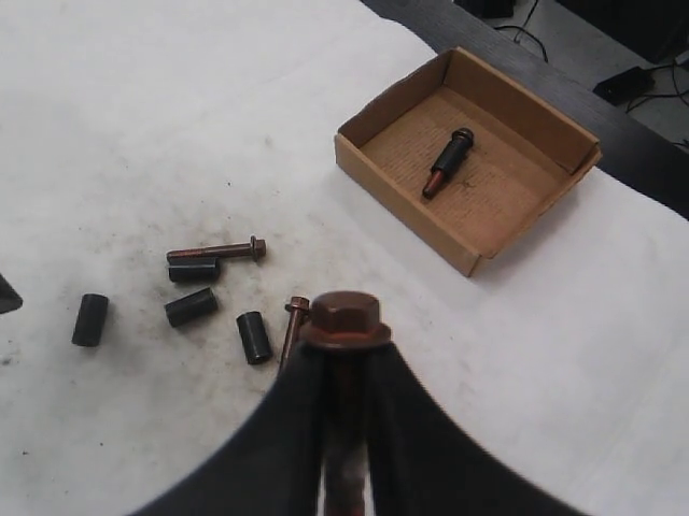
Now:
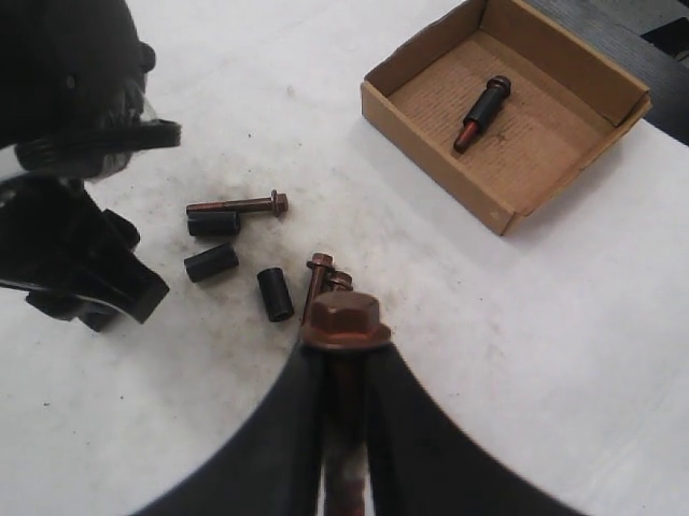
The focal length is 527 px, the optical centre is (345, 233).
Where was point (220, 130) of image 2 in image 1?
[200, 179]
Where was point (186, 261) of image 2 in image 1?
[167, 307]
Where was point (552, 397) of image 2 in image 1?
[521, 432]
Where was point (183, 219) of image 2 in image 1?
[164, 266]
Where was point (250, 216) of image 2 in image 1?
[229, 261]
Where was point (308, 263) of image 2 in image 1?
[286, 306]
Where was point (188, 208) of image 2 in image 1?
[169, 254]
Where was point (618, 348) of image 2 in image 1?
[581, 383]
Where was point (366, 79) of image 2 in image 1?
[339, 131]
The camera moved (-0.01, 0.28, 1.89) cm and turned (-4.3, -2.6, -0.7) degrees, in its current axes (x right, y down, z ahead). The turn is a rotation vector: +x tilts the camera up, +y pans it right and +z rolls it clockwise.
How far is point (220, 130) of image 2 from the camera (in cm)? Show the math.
In image 1: (200, 179)
Lens distortion: small
With the camera's turn undone = (200, 179) rotated by (4.3, 2.6, 0.7) degrees = (225, 138)
Disparity in y = 138 − 130 = 8 px, too small to triangulate
Depth ≈ 42.7 cm
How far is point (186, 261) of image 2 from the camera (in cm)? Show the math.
In image 1: (167, 307)
Lens distortion: small
With the camera's turn undone = (167, 307) rotated by (4.3, 2.6, 0.7) degrees = (194, 264)
Disparity in x = 194 − 186 = 8 px, too small to triangulate
Depth ≈ 36.5 cm
